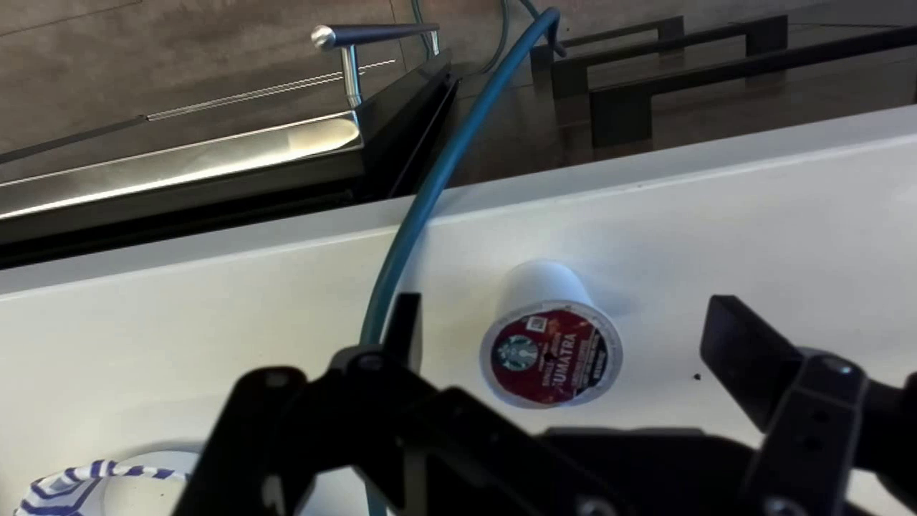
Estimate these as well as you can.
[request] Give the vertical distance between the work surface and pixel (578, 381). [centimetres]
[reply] About 4.9 centimeters.
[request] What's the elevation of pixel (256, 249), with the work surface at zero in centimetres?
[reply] About 0.0 centimeters.
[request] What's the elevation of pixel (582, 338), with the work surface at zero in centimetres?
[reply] About 4.8 centimeters.
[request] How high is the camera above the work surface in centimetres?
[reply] About 20.5 centimeters.
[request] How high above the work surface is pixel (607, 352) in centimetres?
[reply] About 4.8 centimeters.
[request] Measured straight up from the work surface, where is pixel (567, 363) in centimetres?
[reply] About 4.8 centimeters.
